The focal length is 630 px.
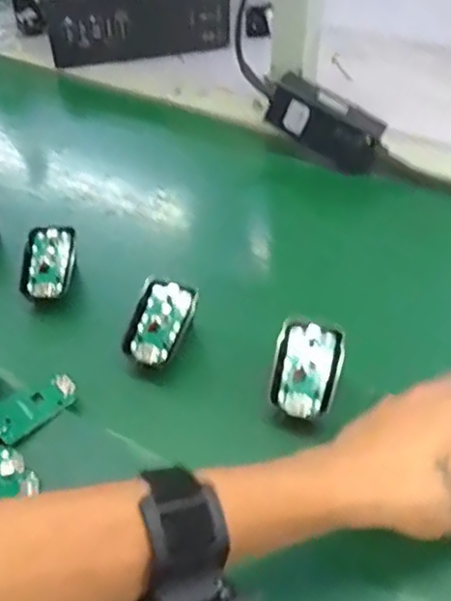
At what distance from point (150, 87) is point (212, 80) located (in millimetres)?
88

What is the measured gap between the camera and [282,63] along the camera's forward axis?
2.168 feet

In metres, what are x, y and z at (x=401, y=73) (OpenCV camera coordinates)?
(0.217, -0.282, 0.798)

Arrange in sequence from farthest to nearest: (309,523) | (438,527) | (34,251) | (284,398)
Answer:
(34,251), (284,398), (438,527), (309,523)

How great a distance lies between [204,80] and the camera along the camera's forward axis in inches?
34.37

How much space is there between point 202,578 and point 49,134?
30.36 inches

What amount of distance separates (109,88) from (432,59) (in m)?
0.419

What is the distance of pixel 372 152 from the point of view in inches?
25.23

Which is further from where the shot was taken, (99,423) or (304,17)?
(304,17)

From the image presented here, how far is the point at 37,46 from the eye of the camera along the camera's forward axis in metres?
0.966

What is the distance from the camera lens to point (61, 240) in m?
0.543

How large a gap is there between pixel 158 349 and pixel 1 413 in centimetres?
12.0

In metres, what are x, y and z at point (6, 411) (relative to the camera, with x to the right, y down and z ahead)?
(-0.155, 0.079, 0.439)

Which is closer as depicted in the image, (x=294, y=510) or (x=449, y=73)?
(x=294, y=510)

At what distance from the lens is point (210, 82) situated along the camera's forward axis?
87.0 centimetres

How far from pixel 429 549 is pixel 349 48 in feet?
2.123

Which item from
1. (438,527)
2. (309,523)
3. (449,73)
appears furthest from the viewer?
(449,73)

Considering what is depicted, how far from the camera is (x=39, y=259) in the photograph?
53.2cm

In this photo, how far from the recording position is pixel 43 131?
90.7cm

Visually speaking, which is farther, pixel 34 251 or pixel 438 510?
pixel 34 251

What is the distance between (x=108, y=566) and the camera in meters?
0.263

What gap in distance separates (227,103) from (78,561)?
0.615 meters

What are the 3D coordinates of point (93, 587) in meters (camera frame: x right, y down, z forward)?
(-0.055, 0.120, 0.261)
